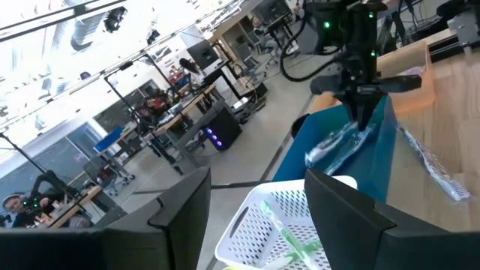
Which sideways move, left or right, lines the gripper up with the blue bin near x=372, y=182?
Right
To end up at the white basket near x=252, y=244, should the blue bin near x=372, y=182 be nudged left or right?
Left
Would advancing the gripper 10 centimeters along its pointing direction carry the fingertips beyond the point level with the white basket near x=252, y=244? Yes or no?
No
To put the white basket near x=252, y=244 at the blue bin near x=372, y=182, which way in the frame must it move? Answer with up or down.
Up
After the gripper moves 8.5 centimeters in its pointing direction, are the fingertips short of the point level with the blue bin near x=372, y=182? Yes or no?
Yes
